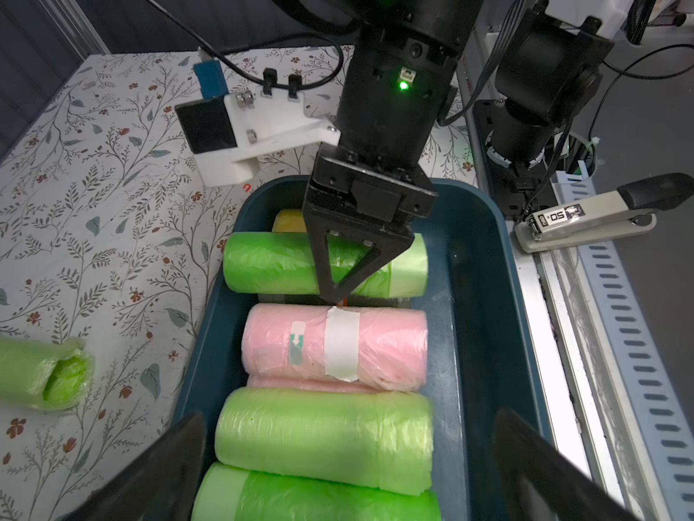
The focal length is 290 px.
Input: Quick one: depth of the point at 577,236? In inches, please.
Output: 12.4
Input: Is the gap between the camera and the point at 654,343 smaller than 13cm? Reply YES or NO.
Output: NO.
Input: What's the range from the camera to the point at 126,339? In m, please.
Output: 0.304
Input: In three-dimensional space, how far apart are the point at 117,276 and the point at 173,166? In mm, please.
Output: 163
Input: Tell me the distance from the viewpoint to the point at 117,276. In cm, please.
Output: 34.0
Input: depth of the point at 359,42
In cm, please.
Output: 14.6
